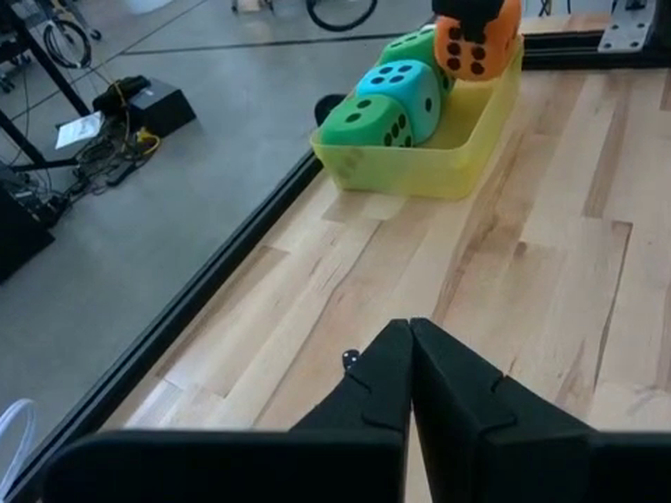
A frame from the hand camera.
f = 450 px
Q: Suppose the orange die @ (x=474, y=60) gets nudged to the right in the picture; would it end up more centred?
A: no
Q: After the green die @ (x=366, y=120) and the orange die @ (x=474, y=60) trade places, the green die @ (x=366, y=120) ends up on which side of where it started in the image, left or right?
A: right
